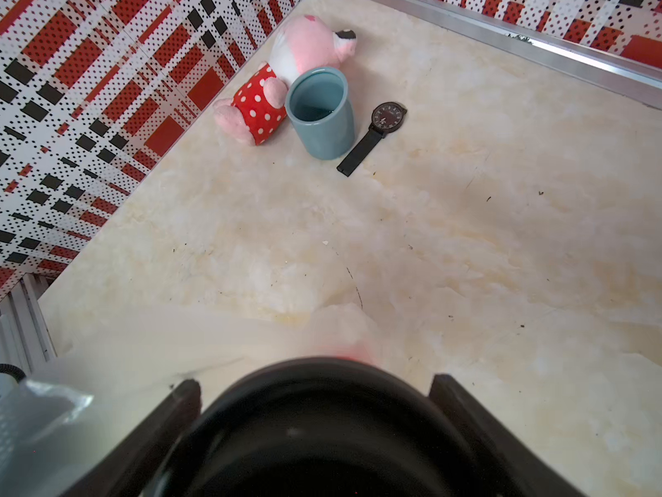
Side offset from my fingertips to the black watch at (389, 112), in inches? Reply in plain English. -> My estimate is 3.8 inches to the right.
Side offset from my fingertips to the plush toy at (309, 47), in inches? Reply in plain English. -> My estimate is 0.3 inches to the left.
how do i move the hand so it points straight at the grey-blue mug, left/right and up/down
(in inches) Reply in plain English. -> Approximately 0.1 inches to the right and 3.3 inches up.
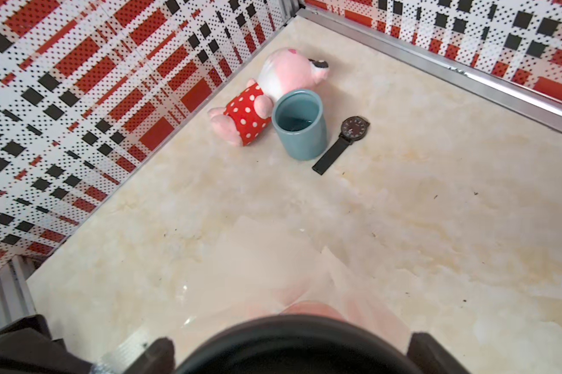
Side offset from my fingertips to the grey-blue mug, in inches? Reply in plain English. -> My estimate is 0.8 inches to the right.
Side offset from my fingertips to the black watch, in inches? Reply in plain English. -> My estimate is 3.8 inches to the right.
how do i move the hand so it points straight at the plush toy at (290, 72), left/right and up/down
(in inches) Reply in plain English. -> Approximately 0.1 inches to the left and 2.0 inches up.
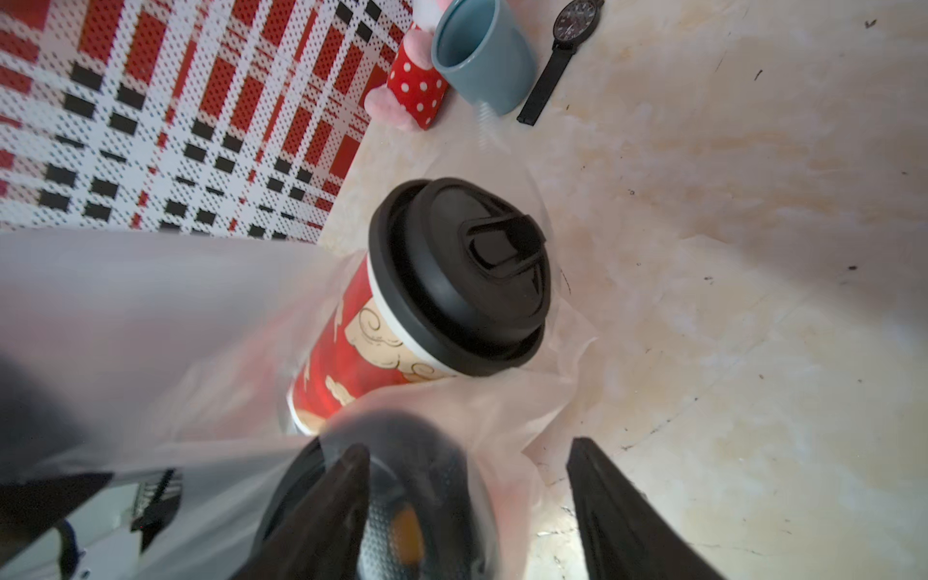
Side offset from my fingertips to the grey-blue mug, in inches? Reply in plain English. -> My estimate is 0.5 inches to the right.
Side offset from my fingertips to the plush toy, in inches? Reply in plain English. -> My estimate is 2.8 inches to the left.
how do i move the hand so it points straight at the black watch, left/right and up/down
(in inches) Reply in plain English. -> Approximately 3.8 inches to the right and 6.2 inches up.
